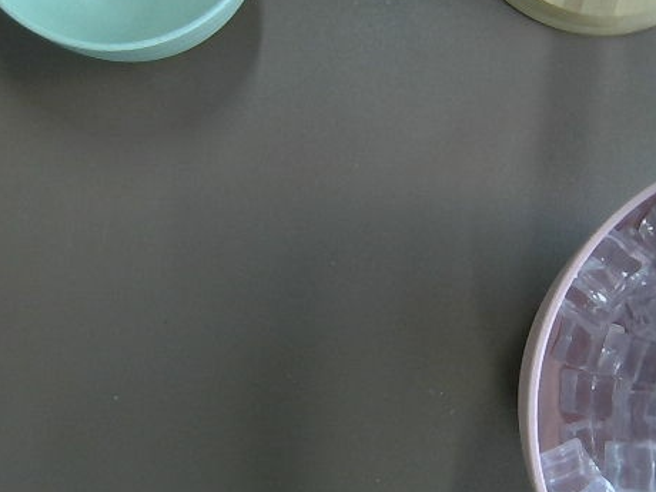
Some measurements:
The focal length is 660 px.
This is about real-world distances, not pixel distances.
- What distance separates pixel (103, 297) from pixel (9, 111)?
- 10.6 centimeters
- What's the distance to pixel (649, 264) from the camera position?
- 26.9 centimeters
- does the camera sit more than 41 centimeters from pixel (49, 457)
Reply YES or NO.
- NO
